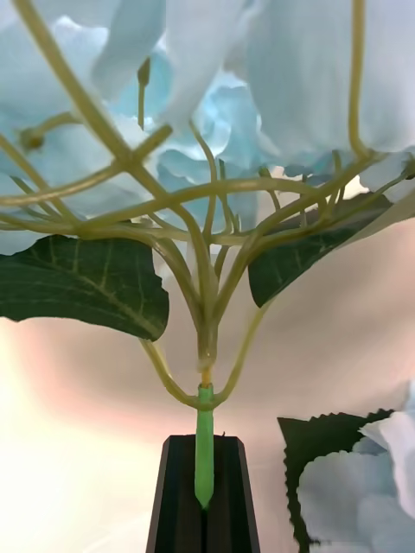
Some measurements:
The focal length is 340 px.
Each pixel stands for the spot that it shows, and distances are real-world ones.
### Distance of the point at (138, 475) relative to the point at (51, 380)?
approx. 2.4 in

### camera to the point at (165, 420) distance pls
approx. 6.2 in

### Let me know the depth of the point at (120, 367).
approx. 6.3 in

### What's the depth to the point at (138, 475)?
approx. 6.1 in

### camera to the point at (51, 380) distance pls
approx. 6.3 in

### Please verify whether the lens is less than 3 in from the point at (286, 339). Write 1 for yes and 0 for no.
0

